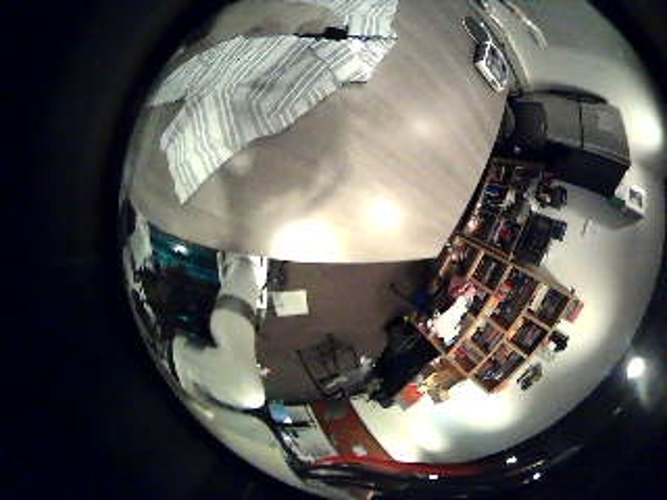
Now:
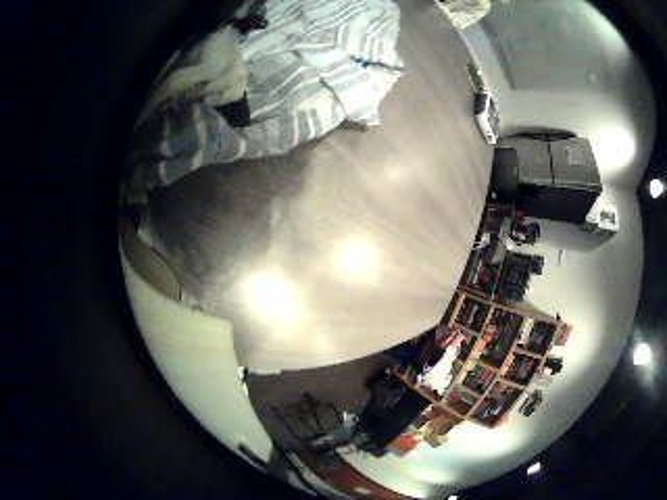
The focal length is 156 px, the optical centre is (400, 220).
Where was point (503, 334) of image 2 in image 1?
[516, 296]
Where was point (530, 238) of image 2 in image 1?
[556, 202]
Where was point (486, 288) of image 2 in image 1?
[506, 247]
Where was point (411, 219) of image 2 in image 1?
[400, 151]
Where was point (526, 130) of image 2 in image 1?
[558, 88]
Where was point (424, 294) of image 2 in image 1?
[418, 220]
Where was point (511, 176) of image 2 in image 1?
[538, 132]
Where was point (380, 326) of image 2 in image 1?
[376, 237]
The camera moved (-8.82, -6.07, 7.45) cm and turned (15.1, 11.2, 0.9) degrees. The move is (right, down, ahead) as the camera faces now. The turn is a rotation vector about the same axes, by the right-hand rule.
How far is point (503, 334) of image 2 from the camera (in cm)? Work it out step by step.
In image 1: (516, 296)
Lens distortion: too large to triangulate
Estimated depth ≈ 131.1 cm
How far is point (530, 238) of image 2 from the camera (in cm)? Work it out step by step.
In image 1: (556, 202)
Lens distortion: too large to triangulate
Estimated depth ≈ 149.8 cm
